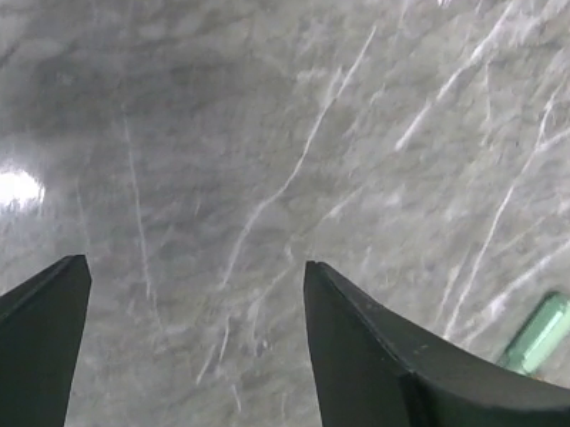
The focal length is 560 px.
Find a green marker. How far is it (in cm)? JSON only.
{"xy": [556, 315], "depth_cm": 32.1}
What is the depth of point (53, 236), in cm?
22.8
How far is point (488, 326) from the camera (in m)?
0.326
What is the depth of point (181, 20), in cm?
20.9
